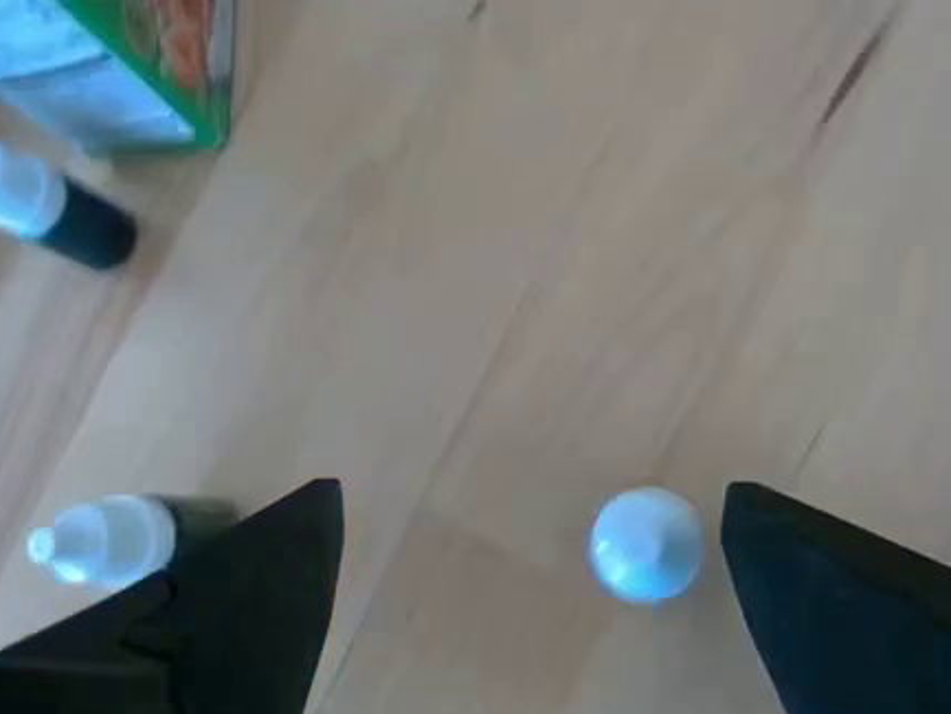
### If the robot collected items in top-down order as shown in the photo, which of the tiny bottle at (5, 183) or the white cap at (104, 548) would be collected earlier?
the tiny bottle

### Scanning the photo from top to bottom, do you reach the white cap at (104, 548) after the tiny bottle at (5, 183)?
yes

